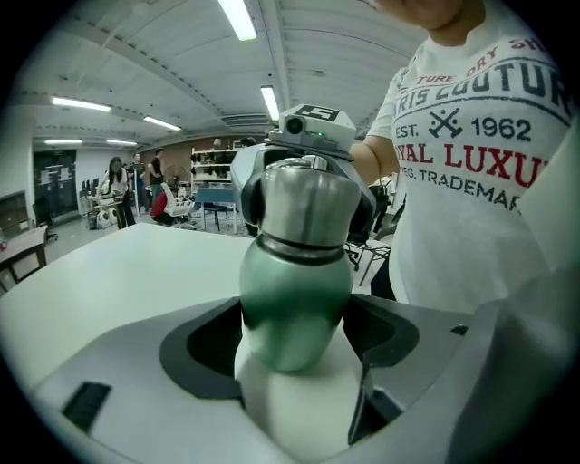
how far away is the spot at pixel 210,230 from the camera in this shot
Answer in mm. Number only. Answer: 2296
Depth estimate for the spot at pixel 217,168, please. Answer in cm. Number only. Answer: 359.6
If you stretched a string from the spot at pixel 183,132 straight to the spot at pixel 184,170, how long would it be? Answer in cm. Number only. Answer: 141.3
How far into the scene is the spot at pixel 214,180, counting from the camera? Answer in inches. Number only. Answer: 146.1
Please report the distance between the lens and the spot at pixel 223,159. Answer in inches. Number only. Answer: 138.1
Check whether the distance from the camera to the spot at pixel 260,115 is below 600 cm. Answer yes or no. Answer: yes
